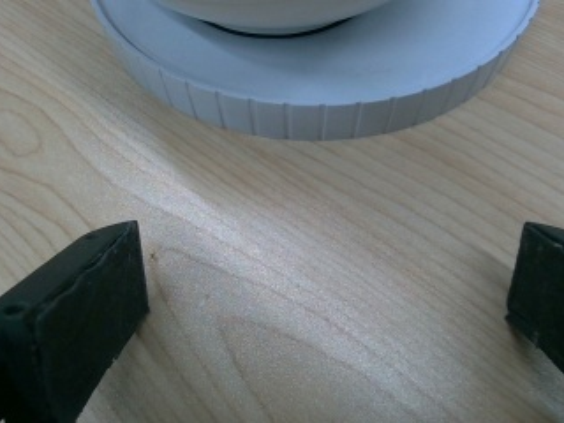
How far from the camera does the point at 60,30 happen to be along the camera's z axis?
0.478 feet

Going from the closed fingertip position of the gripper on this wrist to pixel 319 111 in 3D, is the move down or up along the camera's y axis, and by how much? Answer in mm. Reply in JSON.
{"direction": "up", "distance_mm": 35}

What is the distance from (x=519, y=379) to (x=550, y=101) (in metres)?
0.090

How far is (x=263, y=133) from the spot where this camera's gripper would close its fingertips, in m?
0.035

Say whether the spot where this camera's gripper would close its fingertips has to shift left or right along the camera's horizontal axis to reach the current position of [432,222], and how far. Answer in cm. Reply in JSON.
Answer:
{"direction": "right", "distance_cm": 3.0}

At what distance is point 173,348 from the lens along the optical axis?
0.300 ft

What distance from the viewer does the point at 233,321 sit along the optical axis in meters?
0.094

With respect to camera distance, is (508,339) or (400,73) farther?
(400,73)

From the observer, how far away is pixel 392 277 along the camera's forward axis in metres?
0.098

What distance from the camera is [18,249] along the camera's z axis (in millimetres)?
105

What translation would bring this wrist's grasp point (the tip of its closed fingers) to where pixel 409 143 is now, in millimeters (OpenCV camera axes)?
(28, -27, 5)

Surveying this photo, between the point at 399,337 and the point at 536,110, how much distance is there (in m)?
0.089

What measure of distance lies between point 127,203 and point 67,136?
0.034m

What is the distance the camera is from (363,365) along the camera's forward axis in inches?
3.47

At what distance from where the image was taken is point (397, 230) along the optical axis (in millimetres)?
104

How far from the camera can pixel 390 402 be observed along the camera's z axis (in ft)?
0.277

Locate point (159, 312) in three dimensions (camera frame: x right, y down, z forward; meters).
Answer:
(-0.030, 0.025, 0.095)

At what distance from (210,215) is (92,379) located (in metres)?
0.052

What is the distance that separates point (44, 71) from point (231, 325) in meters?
0.113

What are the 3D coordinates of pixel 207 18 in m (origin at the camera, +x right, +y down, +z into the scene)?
(-0.020, -0.052, 0.103)

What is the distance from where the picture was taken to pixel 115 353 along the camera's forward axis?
0.072 m

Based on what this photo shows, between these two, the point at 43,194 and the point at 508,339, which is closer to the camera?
the point at 508,339

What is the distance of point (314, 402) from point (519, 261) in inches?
2.10

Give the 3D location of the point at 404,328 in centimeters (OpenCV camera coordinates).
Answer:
(3.0, 2.8, 9.2)

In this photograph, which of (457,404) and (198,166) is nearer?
(457,404)
